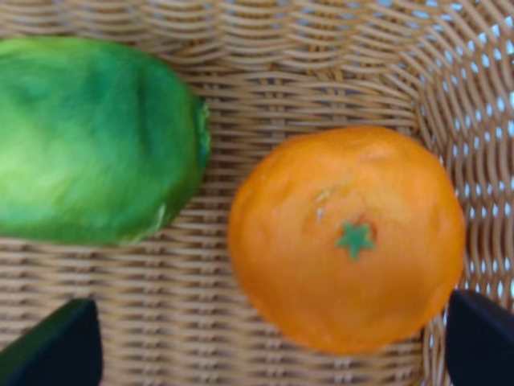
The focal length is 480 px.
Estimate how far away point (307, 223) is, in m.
0.147
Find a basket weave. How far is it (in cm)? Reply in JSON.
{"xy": [264, 72], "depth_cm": 19.6}
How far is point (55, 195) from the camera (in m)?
0.133
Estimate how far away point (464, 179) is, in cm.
18.3
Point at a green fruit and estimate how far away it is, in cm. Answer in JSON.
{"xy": [95, 141], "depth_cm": 13.4}
